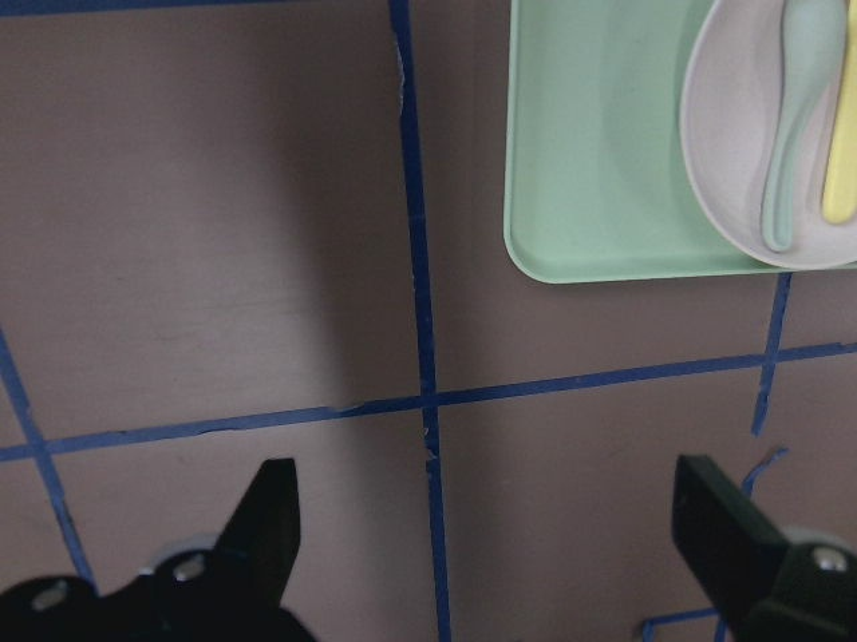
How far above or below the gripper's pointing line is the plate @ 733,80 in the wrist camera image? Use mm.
Up 130 mm.
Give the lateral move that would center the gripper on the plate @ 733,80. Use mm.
Right 148 mm.
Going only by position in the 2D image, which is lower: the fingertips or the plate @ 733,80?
The fingertips.
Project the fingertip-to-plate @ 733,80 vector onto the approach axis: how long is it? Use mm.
About 226 mm.
